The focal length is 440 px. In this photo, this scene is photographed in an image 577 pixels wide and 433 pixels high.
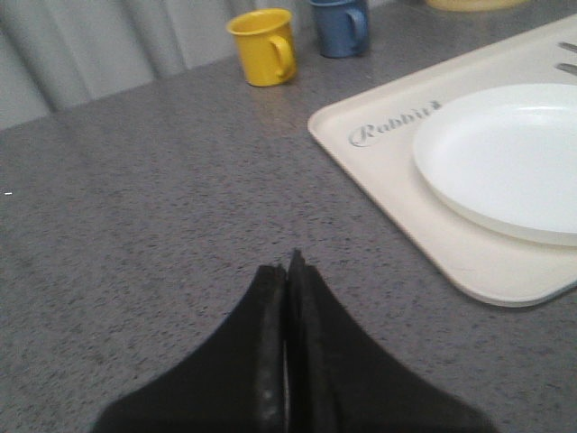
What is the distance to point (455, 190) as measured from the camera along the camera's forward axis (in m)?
0.322

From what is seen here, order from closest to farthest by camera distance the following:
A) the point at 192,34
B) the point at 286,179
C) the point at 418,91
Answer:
the point at 286,179 → the point at 418,91 → the point at 192,34

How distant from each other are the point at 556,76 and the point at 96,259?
446 mm

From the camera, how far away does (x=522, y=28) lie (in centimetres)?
53.0

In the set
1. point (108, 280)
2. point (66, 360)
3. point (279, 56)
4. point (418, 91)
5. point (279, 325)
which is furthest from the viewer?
point (279, 56)

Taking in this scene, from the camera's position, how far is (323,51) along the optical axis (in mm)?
572

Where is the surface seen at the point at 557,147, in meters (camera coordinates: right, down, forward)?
(0.205, -0.037, 0.340)

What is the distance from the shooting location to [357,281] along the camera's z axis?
11.05 inches

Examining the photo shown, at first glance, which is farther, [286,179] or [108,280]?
[286,179]

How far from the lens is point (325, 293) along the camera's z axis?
0.097 meters

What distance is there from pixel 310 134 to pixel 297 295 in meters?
0.345

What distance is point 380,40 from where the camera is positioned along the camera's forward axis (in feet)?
1.927

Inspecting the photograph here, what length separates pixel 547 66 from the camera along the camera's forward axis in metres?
0.446

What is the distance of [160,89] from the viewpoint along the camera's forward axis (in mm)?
595

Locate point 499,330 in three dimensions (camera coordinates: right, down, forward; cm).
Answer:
(11.2, 7.2, 23.8)

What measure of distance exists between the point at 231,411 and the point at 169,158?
0.416 meters

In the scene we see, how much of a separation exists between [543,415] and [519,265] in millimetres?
89

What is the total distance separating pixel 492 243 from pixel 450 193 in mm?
51

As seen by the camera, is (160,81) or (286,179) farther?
(160,81)

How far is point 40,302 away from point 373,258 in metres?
0.239

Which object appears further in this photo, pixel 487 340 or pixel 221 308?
pixel 221 308

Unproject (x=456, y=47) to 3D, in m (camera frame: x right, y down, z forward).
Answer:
(0.197, -0.175, 0.524)

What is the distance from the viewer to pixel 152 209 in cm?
38.5
